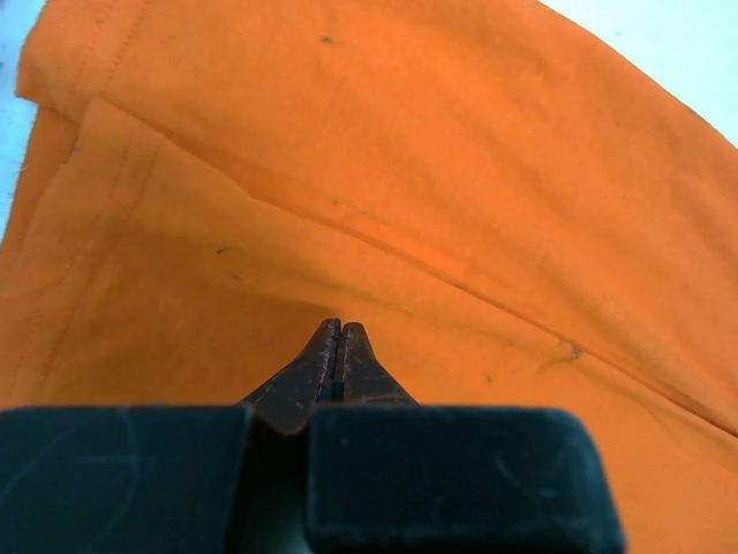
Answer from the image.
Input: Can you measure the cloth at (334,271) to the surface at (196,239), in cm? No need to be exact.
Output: 5
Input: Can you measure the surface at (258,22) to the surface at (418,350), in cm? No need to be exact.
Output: 12
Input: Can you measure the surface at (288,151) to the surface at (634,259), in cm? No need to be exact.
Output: 15
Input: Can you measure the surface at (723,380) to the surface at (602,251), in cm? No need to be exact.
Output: 9
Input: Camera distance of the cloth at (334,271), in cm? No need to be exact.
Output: 16
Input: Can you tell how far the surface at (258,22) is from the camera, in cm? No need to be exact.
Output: 14
